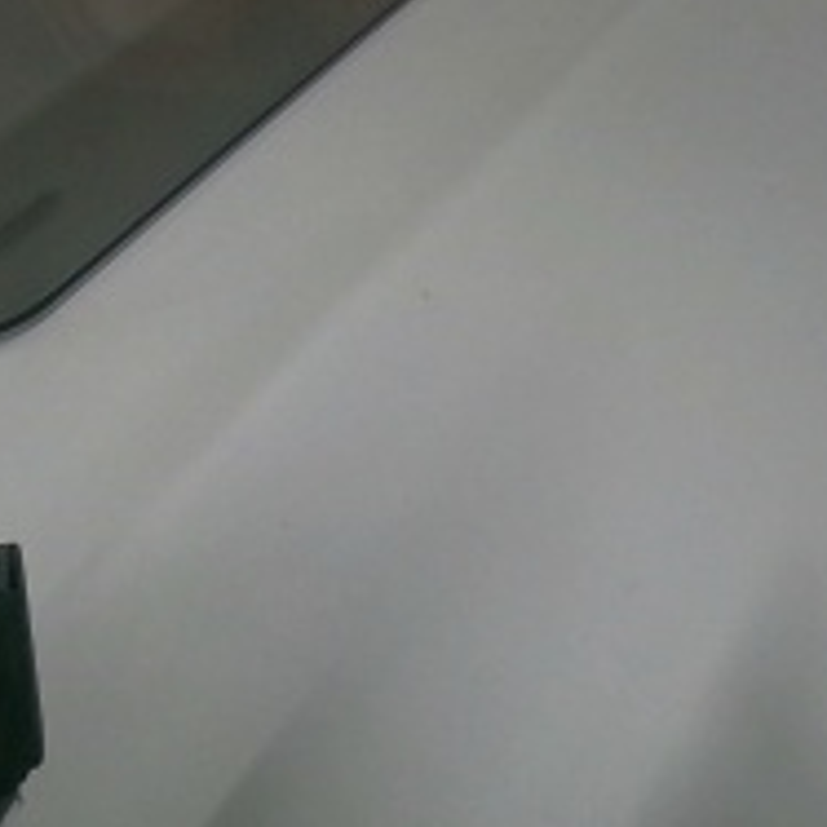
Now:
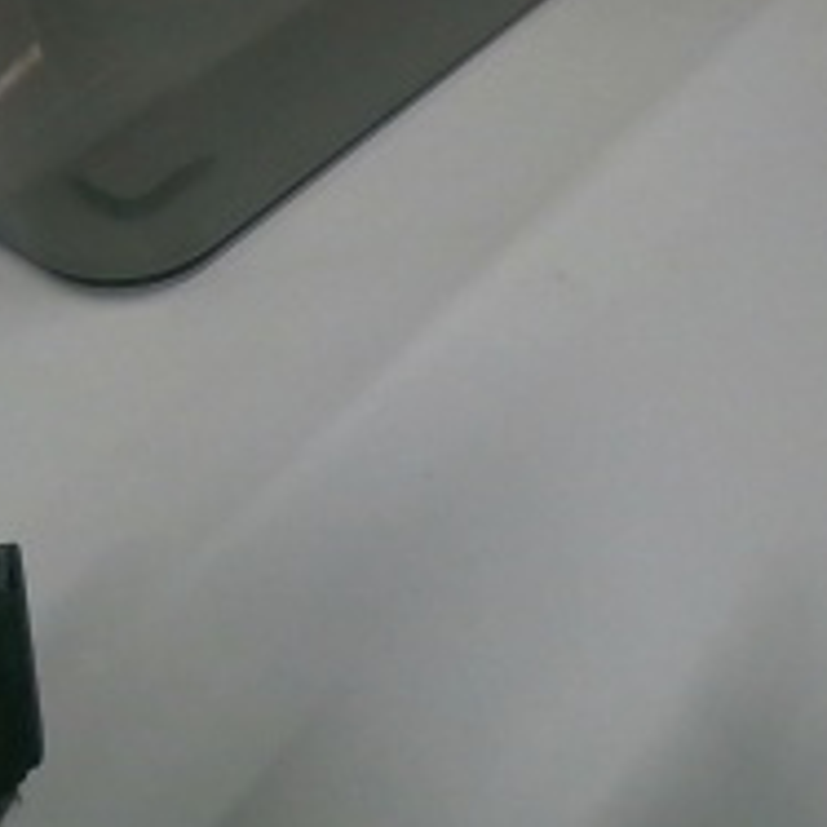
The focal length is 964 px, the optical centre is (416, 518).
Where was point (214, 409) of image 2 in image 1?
[60, 468]
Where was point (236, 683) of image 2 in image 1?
[84, 770]
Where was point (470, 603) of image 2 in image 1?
[333, 661]
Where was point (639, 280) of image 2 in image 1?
[509, 292]
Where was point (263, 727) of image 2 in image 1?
[112, 817]
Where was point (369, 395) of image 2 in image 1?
[224, 440]
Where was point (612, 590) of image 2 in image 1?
[484, 633]
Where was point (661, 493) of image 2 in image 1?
[534, 522]
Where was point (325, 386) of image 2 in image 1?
[177, 434]
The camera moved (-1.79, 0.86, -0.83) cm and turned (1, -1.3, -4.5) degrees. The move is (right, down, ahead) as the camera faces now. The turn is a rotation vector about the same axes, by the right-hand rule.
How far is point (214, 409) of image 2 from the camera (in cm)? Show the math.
In image 1: (60, 468)
Lens distortion: small
Without the rotation = (60, 468) rotated by (-1, 1.3, 4.5) degrees = (89, 459)
Disparity in x = 89 - 214 = -125 px
Pixels from centre = 89 - 416 = -327 px
Depth = (focal length * move right - pixels from centre * move ahead) / disparity = (964 * (-1.79) - (-327) * (-0.83)) / (-125) = (-1725.56 - 271.41) / (-125) = -1996.97 / (-125) = 16.0 cm
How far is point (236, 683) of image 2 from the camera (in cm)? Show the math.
In image 1: (84, 770)
Lens distortion: small
Without the rotation = (84, 770) rotated by (-1, 1.3, 4.5) degrees = (88, 760)
Disparity in x = 88 - 236 = -148 px
Pixels from centre = 88 - 416 = -328 px
Depth = (focal length * move right - pixels from centre * move ahead) / disparity = (964 * (-1.79) - (-328) * (-0.83)) / (-148) = (-1725.56 - 272.24) / (-148) = -1997.8 / (-148) = 13.5 cm
